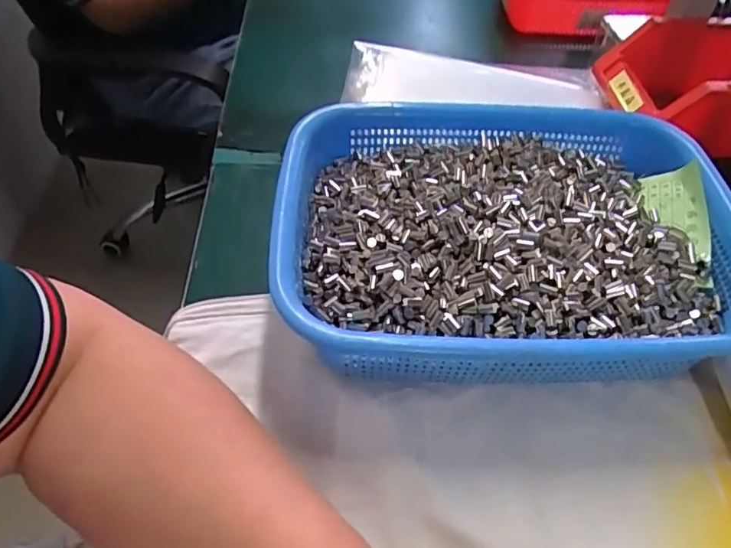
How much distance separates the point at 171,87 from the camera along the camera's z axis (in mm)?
867

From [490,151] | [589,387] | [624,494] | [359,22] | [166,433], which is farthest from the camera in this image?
[359,22]

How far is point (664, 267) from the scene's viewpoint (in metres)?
0.330

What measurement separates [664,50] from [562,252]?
0.304 meters

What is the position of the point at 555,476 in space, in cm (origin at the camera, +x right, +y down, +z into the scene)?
(10.4, 11.1, 29.6)

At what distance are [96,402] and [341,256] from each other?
5.94 inches

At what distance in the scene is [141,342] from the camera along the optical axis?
27.3 cm

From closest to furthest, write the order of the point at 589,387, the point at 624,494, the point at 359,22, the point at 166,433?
the point at 166,433
the point at 624,494
the point at 589,387
the point at 359,22

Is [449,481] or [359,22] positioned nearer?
[449,481]

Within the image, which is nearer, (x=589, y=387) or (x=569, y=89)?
(x=589, y=387)

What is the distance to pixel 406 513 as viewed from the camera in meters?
0.284

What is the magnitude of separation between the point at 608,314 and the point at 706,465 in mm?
101

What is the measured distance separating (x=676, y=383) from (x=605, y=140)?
0.182 m

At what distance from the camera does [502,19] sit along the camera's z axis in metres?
0.700

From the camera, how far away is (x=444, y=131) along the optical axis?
40.2 cm

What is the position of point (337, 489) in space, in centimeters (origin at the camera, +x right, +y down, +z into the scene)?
(-1.5, 11.4, 29.3)

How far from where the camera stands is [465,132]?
399 mm

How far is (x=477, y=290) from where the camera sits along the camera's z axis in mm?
315

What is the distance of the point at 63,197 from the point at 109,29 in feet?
1.541

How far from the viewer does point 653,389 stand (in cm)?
33.0

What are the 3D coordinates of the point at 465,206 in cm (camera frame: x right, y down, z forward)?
(6.6, -4.4, 35.7)

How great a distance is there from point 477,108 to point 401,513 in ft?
0.909

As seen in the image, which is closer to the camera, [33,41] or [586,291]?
[586,291]
